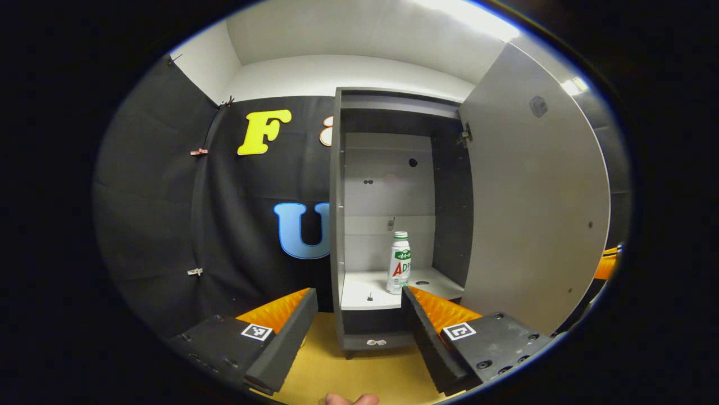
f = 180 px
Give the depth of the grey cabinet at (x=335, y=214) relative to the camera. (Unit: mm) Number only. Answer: 350
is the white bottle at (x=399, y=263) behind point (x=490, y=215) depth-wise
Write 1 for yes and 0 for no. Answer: 1
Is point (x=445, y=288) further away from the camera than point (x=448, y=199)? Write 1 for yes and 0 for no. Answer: 0
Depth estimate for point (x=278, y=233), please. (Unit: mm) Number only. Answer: 754
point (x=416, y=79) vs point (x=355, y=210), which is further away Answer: point (x=416, y=79)
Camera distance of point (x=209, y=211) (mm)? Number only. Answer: 666
